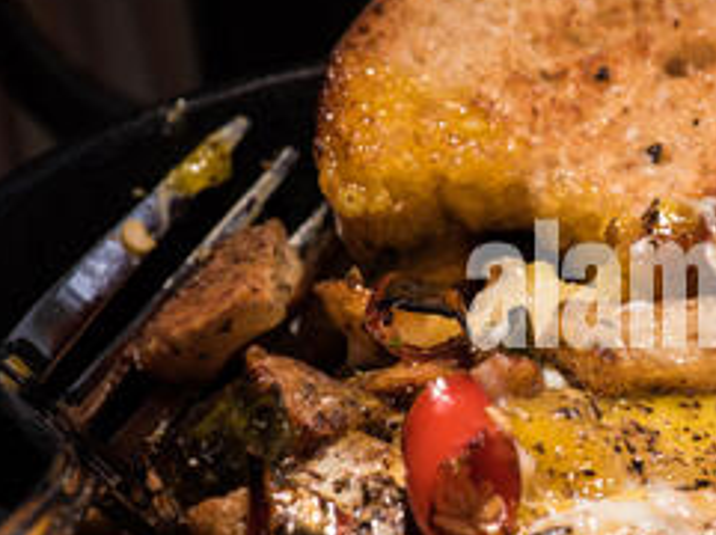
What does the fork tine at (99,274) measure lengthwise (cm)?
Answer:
5.6 cm
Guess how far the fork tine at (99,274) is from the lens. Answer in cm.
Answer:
32.8 cm
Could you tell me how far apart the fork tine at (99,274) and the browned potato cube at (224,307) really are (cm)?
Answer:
2.7 cm
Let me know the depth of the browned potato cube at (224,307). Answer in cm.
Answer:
31.3 cm
